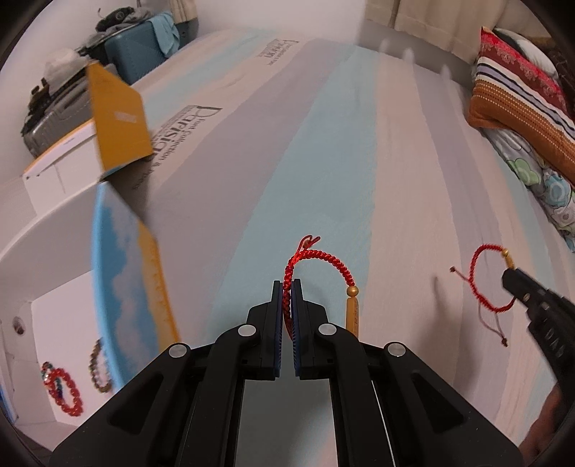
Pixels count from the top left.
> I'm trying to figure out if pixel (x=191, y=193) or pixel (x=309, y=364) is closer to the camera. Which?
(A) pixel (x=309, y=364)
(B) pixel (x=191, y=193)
(A)
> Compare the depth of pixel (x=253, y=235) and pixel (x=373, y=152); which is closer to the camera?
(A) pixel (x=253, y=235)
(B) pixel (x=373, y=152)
(A)
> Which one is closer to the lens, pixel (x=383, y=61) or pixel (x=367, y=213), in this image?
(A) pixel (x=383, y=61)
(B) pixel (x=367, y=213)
(B)
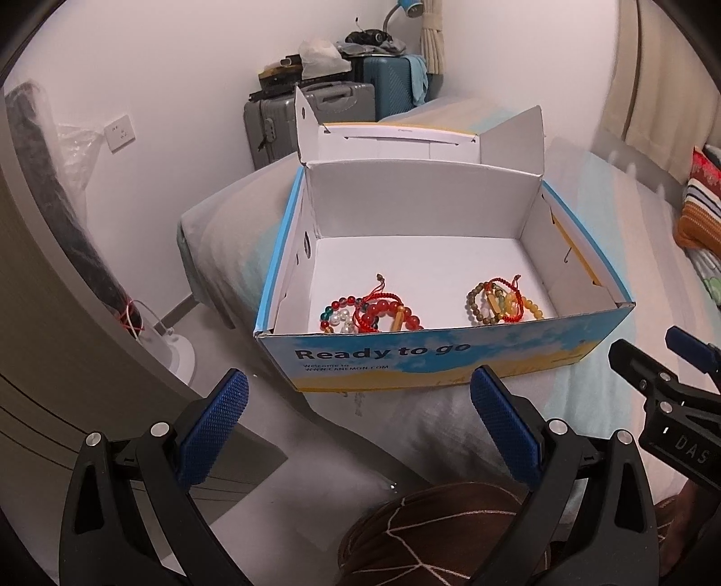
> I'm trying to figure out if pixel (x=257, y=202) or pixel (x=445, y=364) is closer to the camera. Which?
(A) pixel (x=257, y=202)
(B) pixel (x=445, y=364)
(B)
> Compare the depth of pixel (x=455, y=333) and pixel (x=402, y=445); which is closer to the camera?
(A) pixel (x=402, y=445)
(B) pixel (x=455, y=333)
(B)
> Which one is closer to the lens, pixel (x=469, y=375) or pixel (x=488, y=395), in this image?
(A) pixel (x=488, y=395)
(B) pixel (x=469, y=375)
(A)
